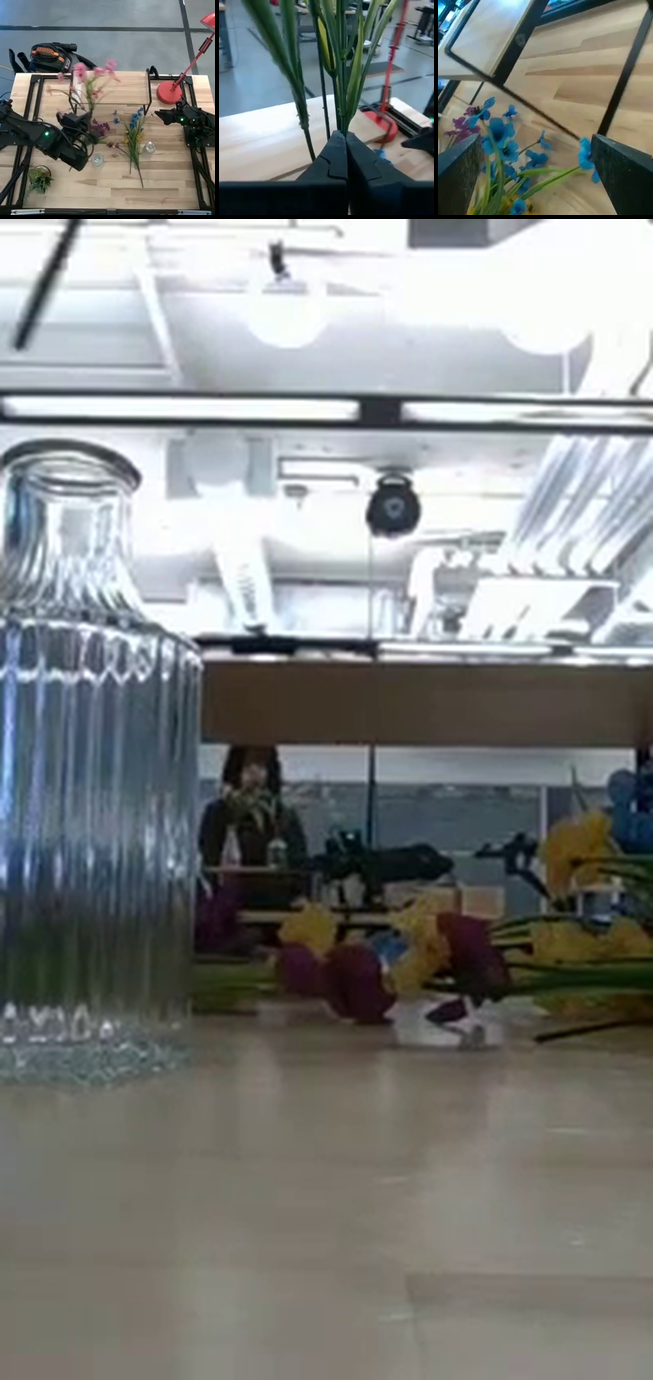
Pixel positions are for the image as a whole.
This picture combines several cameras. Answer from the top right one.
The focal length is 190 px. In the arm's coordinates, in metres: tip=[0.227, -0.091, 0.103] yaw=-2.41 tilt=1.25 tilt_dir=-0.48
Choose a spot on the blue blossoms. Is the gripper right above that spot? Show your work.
Blue blossoms: at (499, 134)
Where the gripper would land: (631, 191)
Gap right in the picture ~ -0.077 m
Gap up in the picture ~ 0.056 m
Picture right, in the arm's axes = (cos(yaw), sin(yaw)) = (cos(-2.41), sin(-2.41)) = (-0.744, -0.668)
Picture up, in the arm's axes = (-sin(yaw), cos(yaw)) = (0.668, -0.744)
Move = gap right * picture right + gap up * picture up = -0.077 * (-0.744, -0.668) + 0.056 * (0.668, -0.744) = (0.095, 0.010) m
Goal = tip + move = (0.227, -0.091) + (0.095, 0.010) = (0.322, -0.081) m
Distance to move = sqrt(0.095**2 + 0.010**2) = 0.096 m
Lined up (within 0.02 m)? 0.096 >= 0.02, so no
